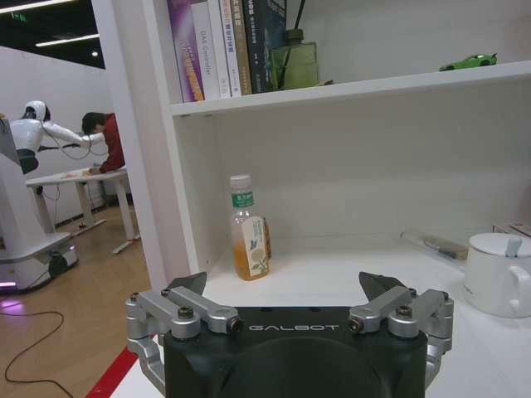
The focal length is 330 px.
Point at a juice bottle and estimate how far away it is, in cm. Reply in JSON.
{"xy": [247, 227], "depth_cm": 61.4}
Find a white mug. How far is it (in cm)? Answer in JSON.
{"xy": [496, 286], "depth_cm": 44.5}
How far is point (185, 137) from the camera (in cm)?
61.8
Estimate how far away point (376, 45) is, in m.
0.70
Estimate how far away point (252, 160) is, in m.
0.81
